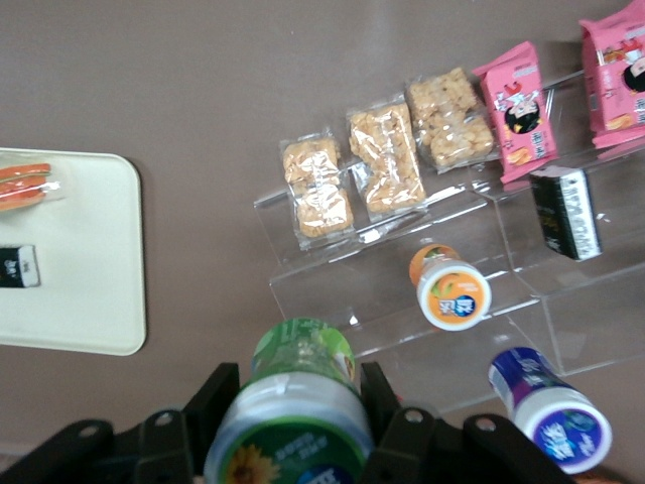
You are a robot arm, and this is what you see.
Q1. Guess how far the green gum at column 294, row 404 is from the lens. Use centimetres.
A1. approximately 11.3 cm

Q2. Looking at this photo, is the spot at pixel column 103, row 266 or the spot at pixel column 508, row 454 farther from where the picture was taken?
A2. the spot at pixel column 103, row 266

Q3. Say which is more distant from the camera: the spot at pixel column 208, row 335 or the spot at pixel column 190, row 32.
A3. the spot at pixel column 208, row 335

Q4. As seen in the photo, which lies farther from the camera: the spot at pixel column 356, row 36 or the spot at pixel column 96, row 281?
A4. the spot at pixel column 96, row 281

